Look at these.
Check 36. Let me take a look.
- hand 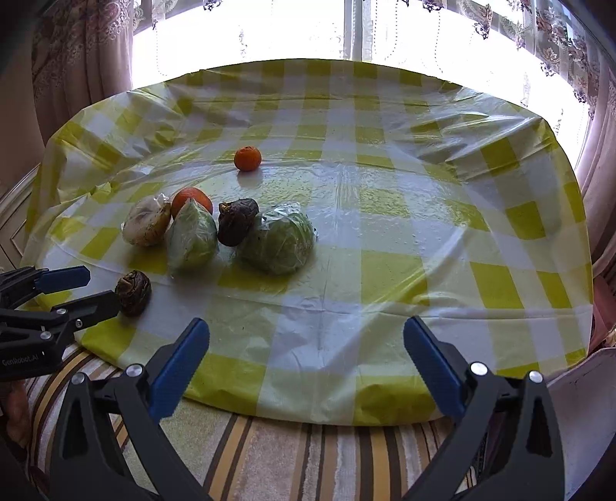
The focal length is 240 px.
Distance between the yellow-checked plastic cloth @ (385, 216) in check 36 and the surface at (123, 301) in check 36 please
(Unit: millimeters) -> 260 millimetres
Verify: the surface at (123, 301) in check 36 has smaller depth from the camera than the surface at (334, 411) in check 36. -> No
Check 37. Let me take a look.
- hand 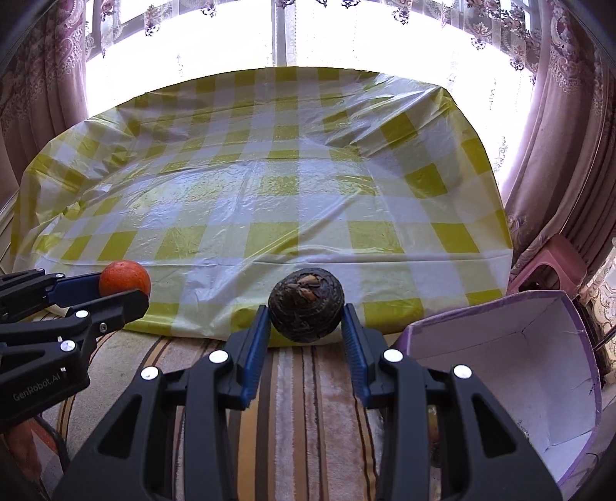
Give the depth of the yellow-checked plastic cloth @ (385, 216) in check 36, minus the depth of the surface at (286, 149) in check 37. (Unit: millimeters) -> -185 millimetres
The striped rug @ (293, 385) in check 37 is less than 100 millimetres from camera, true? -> No
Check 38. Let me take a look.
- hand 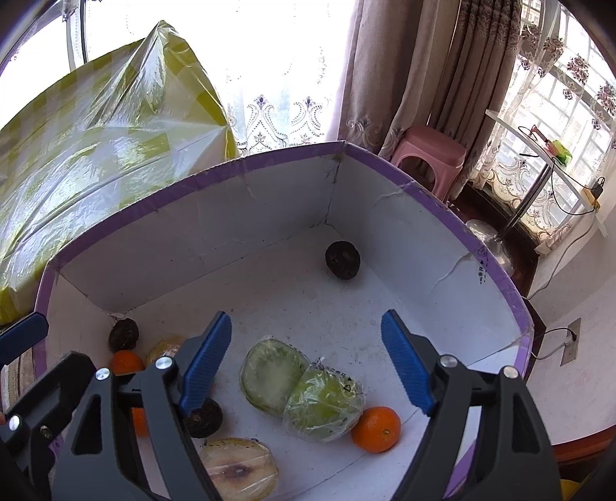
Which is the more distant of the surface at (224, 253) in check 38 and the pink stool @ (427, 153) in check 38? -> The pink stool @ (427, 153) in check 38
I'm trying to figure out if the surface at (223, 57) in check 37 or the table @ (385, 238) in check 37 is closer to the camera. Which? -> The table @ (385, 238) in check 37
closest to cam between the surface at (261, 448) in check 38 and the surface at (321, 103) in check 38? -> The surface at (261, 448) in check 38
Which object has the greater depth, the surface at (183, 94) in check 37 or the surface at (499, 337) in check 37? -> The surface at (183, 94) in check 37
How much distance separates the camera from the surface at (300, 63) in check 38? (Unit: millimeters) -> 688 millimetres
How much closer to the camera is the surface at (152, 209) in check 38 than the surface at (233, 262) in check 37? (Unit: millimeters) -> 79 millimetres
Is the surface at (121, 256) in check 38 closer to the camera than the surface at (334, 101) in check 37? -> Yes
